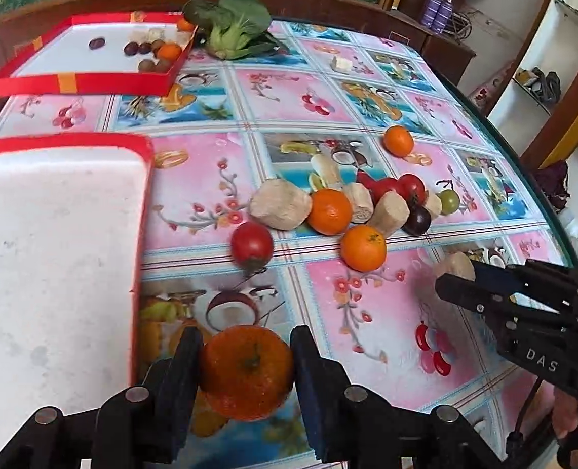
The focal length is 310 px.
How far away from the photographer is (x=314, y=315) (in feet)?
0.677

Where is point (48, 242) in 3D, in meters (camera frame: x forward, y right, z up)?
(0.175, -0.170, -0.003)

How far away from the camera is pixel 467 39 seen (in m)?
1.332

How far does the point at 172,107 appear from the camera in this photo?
0.992ft

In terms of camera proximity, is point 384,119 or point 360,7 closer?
point 384,119

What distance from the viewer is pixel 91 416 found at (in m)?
0.061

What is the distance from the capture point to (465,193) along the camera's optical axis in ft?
1.143

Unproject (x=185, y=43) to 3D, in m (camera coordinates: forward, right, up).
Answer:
(0.393, -0.146, 0.296)

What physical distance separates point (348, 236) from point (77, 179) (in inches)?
8.74

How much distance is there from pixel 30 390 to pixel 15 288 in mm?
72

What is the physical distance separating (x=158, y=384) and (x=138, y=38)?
0.491m

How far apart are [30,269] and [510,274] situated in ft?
1.103

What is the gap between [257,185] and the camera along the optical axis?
10.34 inches

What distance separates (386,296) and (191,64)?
37.7 centimetres

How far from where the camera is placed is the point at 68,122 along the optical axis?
0.257m

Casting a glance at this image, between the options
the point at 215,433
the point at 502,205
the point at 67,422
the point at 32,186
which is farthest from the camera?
the point at 502,205

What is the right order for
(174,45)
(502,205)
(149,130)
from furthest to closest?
1. (502,205)
2. (174,45)
3. (149,130)

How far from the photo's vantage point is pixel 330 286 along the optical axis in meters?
0.223

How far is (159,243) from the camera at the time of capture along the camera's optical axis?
0.208m

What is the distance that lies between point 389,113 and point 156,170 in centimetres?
32.6

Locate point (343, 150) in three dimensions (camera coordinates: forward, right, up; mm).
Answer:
(321, 59, 90)

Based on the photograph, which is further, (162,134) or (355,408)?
(162,134)

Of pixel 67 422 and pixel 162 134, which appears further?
pixel 162 134
